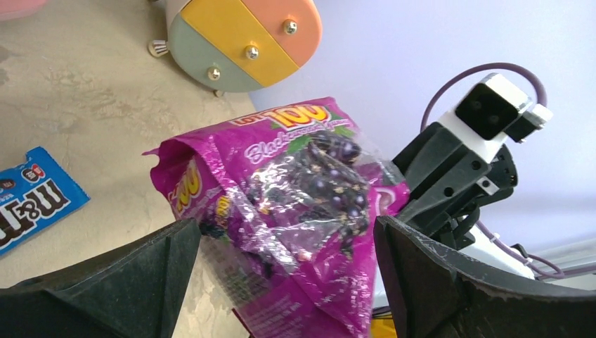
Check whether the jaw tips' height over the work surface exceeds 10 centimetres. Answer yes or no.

Yes

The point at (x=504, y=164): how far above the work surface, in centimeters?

38.5 centimetres

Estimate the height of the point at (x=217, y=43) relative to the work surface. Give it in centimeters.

10.3 centimetres

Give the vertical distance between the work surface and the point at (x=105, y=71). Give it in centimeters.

0.0 centimetres

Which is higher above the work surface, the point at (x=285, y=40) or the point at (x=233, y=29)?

The point at (x=285, y=40)

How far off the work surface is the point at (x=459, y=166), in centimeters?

33.7 centimetres

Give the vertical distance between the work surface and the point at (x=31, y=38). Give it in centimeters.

0.0 centimetres

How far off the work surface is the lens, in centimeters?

30.8 centimetres

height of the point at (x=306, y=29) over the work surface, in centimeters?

22.6 centimetres

